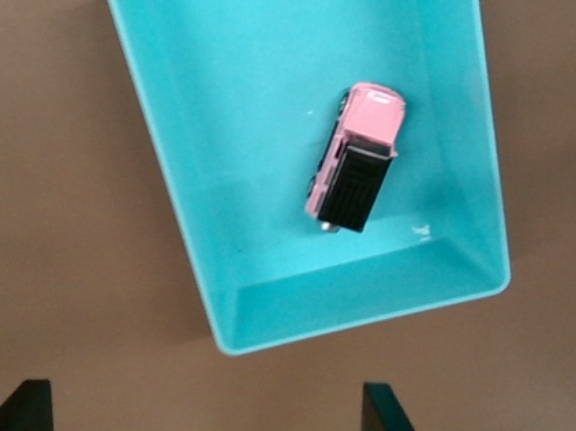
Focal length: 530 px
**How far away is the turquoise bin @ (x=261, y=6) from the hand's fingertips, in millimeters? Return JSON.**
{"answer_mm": 355}

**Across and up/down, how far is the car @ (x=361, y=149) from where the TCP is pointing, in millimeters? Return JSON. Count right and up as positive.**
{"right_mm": 103, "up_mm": 72}

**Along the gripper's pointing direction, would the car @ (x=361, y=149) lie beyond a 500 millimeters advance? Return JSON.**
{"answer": false}

